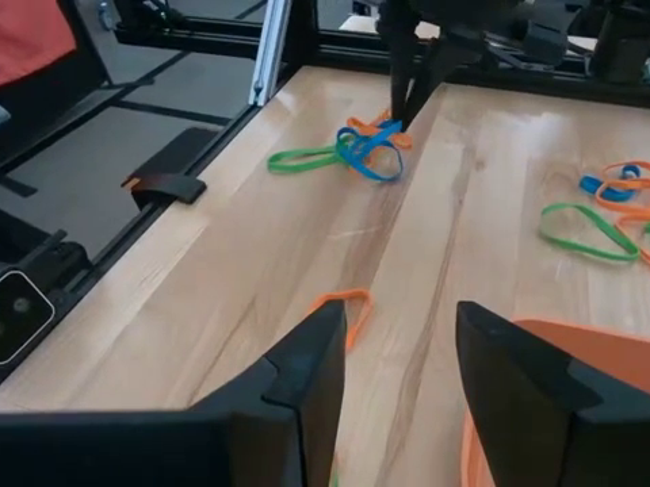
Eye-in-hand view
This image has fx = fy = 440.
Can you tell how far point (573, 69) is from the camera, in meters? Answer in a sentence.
From the viewpoint of this photo, point (573, 69) is 0.465m away.
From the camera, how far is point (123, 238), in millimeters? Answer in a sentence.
Seen from the camera, point (123, 238) lies at a depth of 351mm.
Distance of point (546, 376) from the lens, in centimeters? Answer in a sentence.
The depth of point (546, 376) is 6.7cm.
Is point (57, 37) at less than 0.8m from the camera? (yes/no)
no
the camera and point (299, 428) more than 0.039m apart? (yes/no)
yes
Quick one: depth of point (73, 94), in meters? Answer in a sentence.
Measured from the camera, point (73, 94) is 2.126m away.
